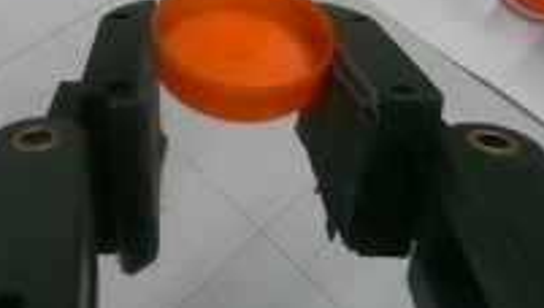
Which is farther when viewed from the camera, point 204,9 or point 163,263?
point 163,263

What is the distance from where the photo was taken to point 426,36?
0.218 metres

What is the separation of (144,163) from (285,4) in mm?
43

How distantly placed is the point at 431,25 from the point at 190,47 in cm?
14.3

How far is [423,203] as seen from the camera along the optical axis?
88 mm

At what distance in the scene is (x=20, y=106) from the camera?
0.166 meters

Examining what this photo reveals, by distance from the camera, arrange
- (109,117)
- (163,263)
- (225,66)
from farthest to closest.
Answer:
(163,263), (225,66), (109,117)

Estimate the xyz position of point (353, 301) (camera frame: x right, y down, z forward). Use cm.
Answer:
(2.0, 3.8, 15.9)

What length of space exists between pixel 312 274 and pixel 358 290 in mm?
12

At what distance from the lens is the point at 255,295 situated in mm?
153

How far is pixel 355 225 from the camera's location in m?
0.092

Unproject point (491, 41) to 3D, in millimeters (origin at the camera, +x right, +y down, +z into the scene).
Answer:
(79, -41, 223)

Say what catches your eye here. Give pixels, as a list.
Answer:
- cap [244, 47]

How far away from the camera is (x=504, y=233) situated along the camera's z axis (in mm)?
67

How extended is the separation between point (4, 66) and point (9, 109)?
1.7cm

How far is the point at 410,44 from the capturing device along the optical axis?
0.214m

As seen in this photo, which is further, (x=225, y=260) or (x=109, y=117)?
(x=225, y=260)

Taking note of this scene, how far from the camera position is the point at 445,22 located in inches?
8.80
